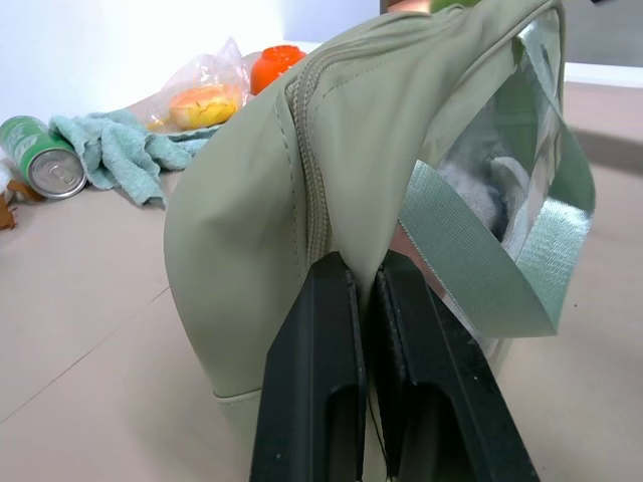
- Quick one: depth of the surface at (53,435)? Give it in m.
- I'd say 0.204 m.
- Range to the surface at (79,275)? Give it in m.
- Roughly 0.304 m from the viewpoint.
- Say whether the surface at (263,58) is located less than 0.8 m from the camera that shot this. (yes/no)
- Yes.
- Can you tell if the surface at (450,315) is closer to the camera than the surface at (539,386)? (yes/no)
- Yes.
